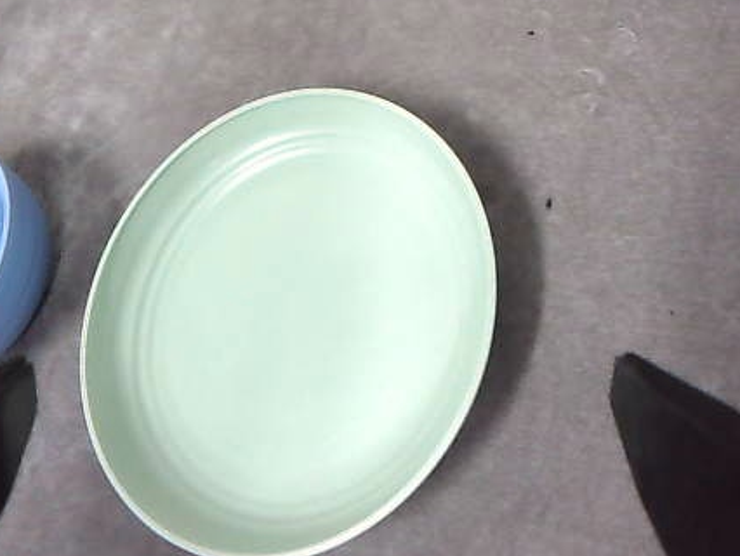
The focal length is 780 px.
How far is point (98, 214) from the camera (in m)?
0.43
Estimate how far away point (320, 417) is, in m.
0.32
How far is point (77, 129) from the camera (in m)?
0.47
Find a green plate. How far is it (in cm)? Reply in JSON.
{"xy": [292, 306], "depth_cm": 35.0}
